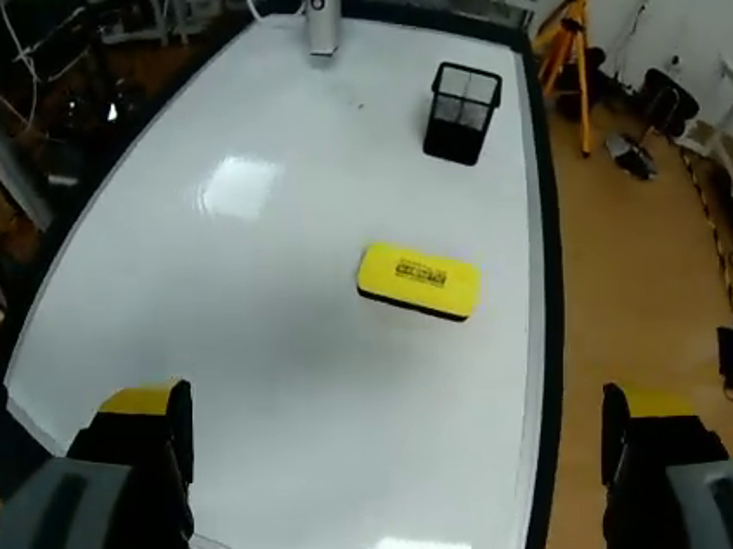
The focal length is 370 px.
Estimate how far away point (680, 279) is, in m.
1.318
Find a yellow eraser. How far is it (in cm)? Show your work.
Pixel: (441, 286)
Edge pixels: (362, 266), (477, 296)
Span in pixels = √((477 - 362)² + (296 - 266)²) = 119 px
Actual span ≈ 10.9 cm
Distance from the camera = focal length × actual span / span in pixels = 370 × 10.9 / 119 = 33.9 cm
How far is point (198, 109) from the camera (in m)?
0.491
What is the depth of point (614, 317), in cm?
120.3
